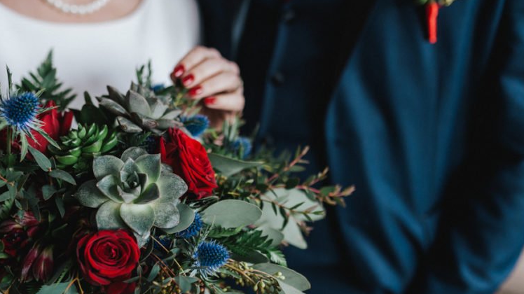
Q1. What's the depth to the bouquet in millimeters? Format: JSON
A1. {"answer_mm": 748}

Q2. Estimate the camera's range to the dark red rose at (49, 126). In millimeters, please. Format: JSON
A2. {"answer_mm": 797}

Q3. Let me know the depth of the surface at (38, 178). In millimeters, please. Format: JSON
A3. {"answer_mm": 805}

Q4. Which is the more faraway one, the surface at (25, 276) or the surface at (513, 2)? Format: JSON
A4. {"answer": "surface at (513, 2)"}

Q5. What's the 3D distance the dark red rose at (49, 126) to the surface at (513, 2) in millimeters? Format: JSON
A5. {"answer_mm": 675}

